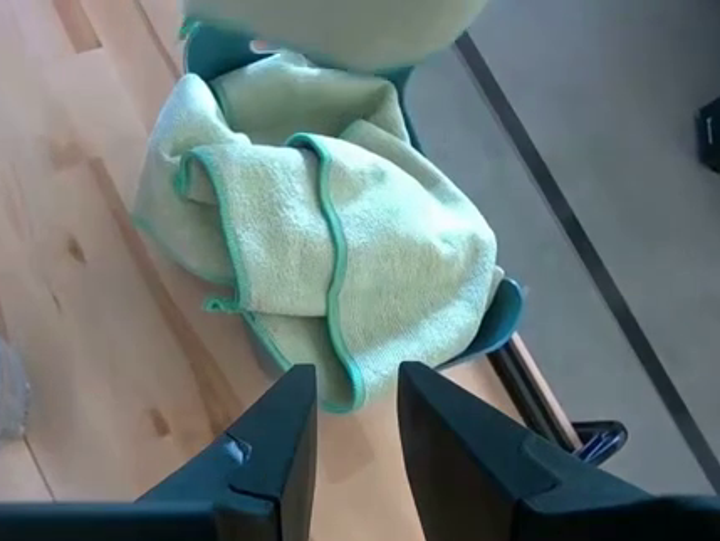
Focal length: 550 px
### How far must I push the gripper forward so the fingertips line up with the green towel at (296, 204) in cm? No need to be exact.
19

### Is the green towel at (296, 204) to the gripper's left or to its right?
left

